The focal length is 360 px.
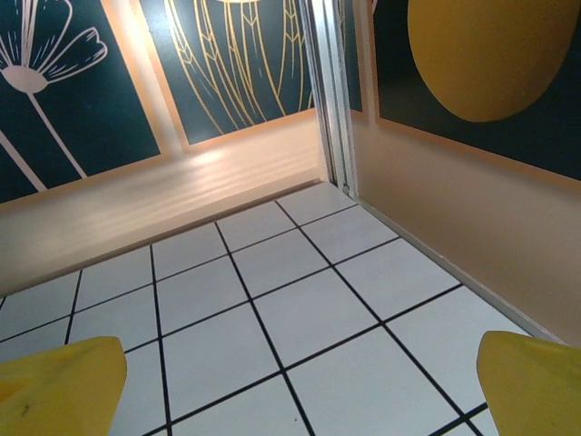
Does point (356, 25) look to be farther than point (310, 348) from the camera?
Yes

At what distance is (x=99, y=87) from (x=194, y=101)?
0.122 m

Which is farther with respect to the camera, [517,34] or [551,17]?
[517,34]

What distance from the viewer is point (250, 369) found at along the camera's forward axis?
31.5 cm

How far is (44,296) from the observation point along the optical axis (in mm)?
467

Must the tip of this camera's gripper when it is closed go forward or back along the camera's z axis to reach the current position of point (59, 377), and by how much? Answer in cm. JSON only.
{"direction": "back", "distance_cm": 2.3}

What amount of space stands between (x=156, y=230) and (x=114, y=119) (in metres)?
0.175

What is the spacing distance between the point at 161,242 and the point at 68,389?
0.477 metres

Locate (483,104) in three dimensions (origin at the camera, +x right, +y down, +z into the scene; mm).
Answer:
(181, -110, 334)

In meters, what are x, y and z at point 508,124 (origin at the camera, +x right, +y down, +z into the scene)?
(0.194, -0.086, 0.315)

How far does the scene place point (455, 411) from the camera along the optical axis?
25.2cm

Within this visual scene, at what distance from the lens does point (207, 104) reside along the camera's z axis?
518 mm

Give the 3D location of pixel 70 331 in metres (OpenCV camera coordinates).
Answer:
(-0.248, 0.123, 0.401)

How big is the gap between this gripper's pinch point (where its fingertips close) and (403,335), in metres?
0.251

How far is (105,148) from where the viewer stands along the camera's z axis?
49.3 centimetres

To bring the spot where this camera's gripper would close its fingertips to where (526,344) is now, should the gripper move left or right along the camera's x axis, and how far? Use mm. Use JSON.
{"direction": "right", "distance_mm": 51}

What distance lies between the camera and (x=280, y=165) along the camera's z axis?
60.1 centimetres

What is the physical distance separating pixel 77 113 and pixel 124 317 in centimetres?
27.2

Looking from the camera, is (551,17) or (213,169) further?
(213,169)

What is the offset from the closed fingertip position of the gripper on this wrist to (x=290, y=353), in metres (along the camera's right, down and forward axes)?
(-0.001, 0.084, 0.228)

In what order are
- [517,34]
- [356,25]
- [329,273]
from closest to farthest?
[517,34] < [329,273] < [356,25]

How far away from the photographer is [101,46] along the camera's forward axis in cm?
44.4

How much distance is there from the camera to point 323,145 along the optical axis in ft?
2.008

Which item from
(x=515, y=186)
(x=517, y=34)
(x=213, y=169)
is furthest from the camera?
(x=213, y=169)

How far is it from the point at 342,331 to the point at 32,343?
344 mm

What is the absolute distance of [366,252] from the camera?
42.3 cm

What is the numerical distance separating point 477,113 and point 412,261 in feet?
0.533
